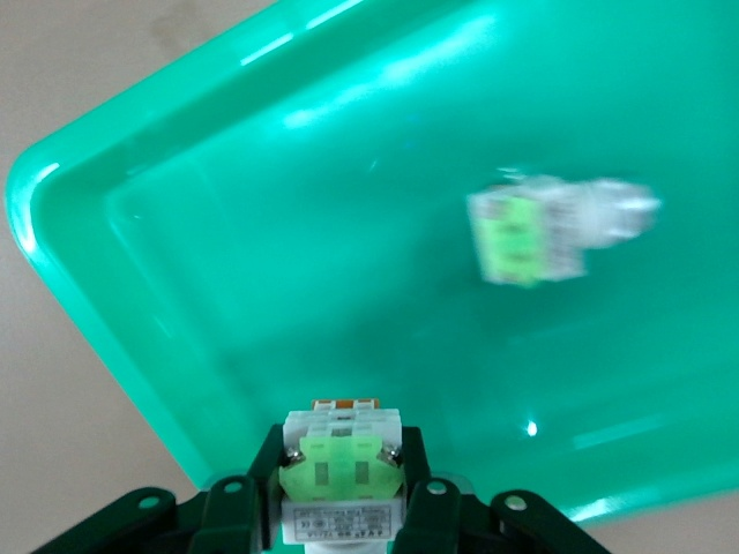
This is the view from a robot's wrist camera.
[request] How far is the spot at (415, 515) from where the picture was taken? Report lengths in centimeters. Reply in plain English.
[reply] In this image, the depth of the spot at (415, 515) is roughly 10.2 centimetres.
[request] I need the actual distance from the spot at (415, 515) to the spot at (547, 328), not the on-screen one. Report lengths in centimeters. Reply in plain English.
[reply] The vector from the spot at (415, 515) to the spot at (547, 328) has a length of 14.2 centimetres.
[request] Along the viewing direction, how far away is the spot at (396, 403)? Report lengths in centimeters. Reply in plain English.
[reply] The distance from the camera to the spot at (396, 403) is 24.6 centimetres.
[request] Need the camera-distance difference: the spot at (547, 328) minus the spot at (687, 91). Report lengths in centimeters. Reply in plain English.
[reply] The offset in depth of the spot at (547, 328) relative to the spot at (687, 91) is 4.4 centimetres.
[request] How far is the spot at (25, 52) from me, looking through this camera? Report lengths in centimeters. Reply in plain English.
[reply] Looking through the camera, the spot at (25, 52) is about 18.4 centimetres away.
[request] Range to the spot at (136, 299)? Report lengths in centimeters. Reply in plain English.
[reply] The range from the camera to the spot at (136, 299) is 21.2 centimetres.
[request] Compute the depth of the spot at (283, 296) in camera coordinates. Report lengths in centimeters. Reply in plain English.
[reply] The camera sees the spot at (283, 296) at a depth of 22.3 centimetres.
